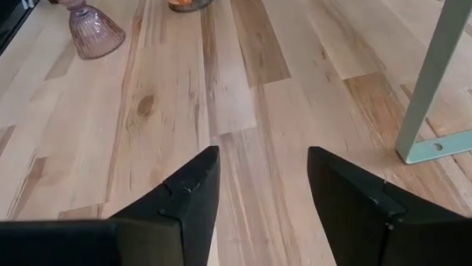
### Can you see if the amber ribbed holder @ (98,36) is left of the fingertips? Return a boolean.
true

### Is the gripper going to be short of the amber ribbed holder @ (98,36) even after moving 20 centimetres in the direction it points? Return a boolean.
true

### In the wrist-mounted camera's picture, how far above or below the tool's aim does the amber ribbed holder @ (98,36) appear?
The gripper's vertical error to the amber ribbed holder @ (98,36), expressed in its own frame, is 1.5 centimetres up.

